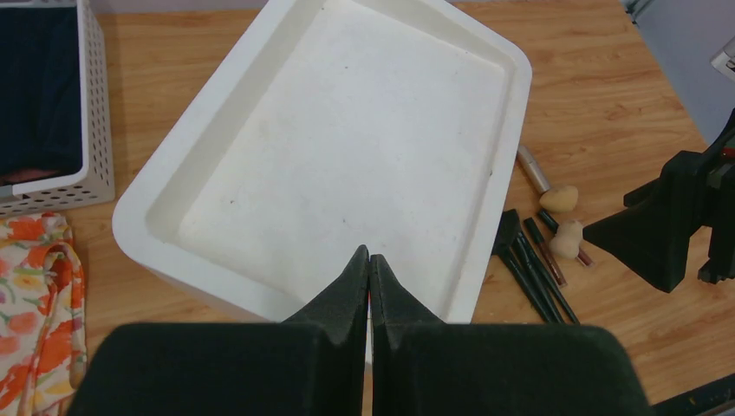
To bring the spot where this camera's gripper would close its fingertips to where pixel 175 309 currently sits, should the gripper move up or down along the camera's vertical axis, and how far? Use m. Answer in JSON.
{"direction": "down", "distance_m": 0.091}

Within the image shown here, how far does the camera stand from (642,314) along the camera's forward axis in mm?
519

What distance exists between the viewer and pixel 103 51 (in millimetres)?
501

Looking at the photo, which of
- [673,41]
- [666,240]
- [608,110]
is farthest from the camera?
[673,41]

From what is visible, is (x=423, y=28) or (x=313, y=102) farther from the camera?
(x=423, y=28)

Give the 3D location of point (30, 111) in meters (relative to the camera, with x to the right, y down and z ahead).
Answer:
(-0.378, -0.111, 0.407)

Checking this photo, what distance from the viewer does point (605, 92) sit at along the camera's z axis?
67.0cm

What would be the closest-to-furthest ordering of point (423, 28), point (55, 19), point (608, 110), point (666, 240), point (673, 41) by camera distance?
point (666, 240), point (423, 28), point (55, 19), point (608, 110), point (673, 41)

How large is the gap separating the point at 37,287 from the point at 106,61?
0.311 metres

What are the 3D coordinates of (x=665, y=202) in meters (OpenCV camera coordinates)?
(0.186, -0.006, 0.237)

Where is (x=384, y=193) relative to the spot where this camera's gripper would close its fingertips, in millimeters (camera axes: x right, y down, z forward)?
(7, -30, 96)

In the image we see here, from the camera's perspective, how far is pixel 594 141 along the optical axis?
0.622 m

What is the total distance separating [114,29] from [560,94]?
70.9cm

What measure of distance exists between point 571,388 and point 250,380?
27 mm

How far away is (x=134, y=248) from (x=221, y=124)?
0.274 feet

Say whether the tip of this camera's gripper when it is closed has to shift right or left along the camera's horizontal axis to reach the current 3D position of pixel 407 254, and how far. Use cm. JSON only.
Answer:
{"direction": "right", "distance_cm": 2.2}

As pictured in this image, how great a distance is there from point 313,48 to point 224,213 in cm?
14.0

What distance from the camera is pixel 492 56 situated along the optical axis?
30.2cm

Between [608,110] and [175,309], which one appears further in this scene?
[608,110]

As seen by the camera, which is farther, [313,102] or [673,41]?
[673,41]

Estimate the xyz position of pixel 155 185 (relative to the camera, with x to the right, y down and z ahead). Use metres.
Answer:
(-0.110, -0.014, 0.187)

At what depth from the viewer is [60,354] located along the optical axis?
36.3cm

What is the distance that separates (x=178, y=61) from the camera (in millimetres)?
529

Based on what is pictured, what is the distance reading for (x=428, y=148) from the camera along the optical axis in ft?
0.864

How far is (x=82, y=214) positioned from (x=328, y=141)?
1.185ft

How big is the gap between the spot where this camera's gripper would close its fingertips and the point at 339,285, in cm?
4.5

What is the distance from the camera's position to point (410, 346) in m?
0.035
